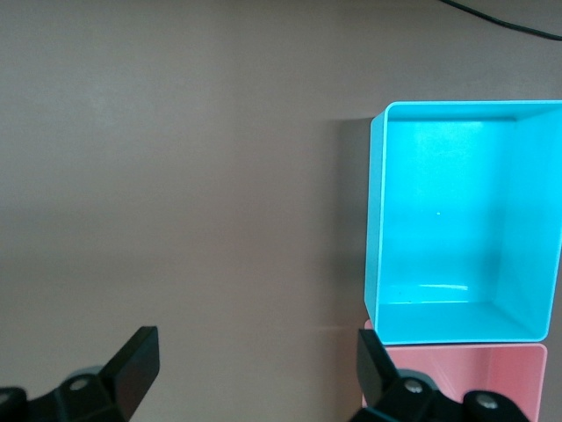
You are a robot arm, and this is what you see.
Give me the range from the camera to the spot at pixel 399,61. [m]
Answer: 0.483 metres
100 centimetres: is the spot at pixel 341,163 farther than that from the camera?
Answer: no
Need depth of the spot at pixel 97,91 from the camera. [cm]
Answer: 48.7 centimetres
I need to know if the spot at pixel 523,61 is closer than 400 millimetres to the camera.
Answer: no
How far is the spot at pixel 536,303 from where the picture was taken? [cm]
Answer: 47.5 centimetres
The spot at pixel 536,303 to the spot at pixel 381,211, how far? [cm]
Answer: 27.0 centimetres
